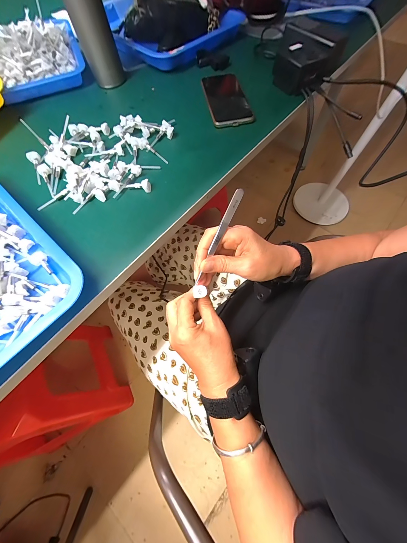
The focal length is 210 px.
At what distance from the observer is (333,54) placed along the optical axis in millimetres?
416

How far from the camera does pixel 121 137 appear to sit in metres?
0.383

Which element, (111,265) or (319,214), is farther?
(319,214)

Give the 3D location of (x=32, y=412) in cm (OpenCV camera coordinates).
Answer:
(-37.6, 30.8, 46.0)

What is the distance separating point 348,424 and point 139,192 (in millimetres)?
372

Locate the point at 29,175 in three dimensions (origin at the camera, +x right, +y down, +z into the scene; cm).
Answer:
(-30.4, -16.8, 36.6)

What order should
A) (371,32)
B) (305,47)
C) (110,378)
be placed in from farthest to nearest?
(110,378) > (371,32) > (305,47)

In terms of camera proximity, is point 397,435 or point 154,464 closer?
point 397,435

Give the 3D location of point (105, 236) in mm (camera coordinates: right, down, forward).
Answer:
(-144, -51, 308)

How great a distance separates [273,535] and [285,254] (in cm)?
28.9

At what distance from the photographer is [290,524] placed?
8.06 inches

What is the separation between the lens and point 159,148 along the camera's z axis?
37.4cm

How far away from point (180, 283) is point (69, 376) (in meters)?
0.683

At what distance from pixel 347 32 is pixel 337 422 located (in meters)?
0.853

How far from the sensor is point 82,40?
40.3 cm

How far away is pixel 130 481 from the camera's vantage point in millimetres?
768

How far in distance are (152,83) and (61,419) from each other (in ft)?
2.703

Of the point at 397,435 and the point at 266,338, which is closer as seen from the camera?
the point at 397,435

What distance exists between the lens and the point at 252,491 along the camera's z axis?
0.215 meters

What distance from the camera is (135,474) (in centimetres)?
77.8

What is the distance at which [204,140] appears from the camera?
1.277 feet

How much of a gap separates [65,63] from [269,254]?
2.084 feet

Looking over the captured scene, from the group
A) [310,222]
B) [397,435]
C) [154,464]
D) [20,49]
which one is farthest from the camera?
[310,222]
